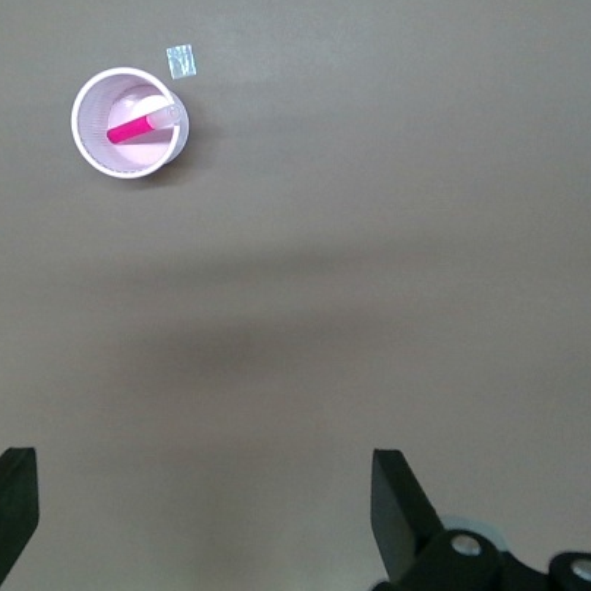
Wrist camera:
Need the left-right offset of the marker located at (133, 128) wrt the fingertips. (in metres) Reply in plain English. The left-right offset of the marker located at (133, 128) with respect to the end effector is 0.09 m left.
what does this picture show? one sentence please a pale cup with a bright pink tube-like item in it sits on a plain grey surface near a small shiny square, with black gripper fingers at the bottom edge.
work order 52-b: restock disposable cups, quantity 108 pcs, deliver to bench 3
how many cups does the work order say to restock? 108 pcs
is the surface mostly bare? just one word yes
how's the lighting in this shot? soft and a bit dim, with faint shadows
